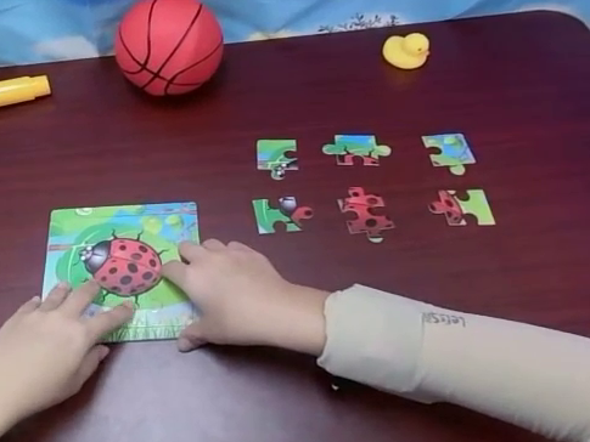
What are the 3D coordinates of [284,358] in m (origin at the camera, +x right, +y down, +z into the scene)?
(-0.012, 0.128, 0.518)

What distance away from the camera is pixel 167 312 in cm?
51.4

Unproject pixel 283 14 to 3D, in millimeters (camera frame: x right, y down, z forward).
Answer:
(-11, -280, 681)

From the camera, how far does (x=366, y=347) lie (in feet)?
1.310

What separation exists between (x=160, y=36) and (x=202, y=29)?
0.150 feet

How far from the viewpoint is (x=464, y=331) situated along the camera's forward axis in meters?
0.411

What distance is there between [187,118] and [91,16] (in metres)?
0.172

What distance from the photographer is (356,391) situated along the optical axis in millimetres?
512

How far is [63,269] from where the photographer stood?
0.521 m

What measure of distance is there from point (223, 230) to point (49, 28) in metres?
0.347

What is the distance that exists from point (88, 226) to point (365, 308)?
0.285m

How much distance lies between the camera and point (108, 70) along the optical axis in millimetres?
665

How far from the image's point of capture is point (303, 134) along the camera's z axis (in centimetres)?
64.3

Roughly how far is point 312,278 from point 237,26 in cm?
36.1

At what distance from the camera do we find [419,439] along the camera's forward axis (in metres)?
0.503

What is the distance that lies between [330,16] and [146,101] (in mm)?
265

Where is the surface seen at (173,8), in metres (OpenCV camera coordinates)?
(-0.123, -0.249, 0.565)

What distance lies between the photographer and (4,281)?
509 millimetres
